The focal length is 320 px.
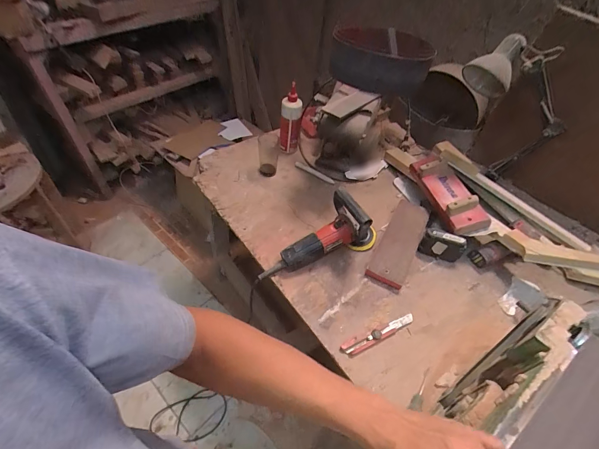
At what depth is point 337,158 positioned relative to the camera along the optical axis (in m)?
1.10

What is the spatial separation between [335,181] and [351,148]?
128mm

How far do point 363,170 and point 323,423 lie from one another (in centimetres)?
86.2

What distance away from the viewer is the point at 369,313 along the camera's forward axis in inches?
29.76

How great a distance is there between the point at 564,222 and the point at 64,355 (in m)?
1.25

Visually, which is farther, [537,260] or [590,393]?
[537,260]

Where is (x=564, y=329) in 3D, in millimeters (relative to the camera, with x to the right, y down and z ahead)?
(392, 155, 475)

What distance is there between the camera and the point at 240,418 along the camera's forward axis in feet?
3.96

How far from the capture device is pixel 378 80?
3.172 ft

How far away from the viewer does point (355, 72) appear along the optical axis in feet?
2.99

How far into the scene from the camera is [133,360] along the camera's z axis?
0.26 metres

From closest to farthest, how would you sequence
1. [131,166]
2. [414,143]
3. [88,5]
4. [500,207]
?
1. [500,207]
2. [414,143]
3. [88,5]
4. [131,166]

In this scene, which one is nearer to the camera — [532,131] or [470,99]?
[532,131]

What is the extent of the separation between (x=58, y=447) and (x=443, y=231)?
2.751 ft

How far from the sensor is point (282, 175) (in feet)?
3.44

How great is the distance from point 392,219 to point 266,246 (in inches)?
14.94

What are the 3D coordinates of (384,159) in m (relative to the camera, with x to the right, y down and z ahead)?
(0.298, -0.227, 1.129)

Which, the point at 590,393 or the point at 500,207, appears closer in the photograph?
the point at 590,393

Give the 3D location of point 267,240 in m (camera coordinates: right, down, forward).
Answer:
(-0.089, 0.045, 0.887)

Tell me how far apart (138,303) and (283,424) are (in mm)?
1111

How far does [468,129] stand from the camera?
110.7 cm

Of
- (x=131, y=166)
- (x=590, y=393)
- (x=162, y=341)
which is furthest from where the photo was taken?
(x=131, y=166)

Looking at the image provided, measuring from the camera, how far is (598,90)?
79.9cm
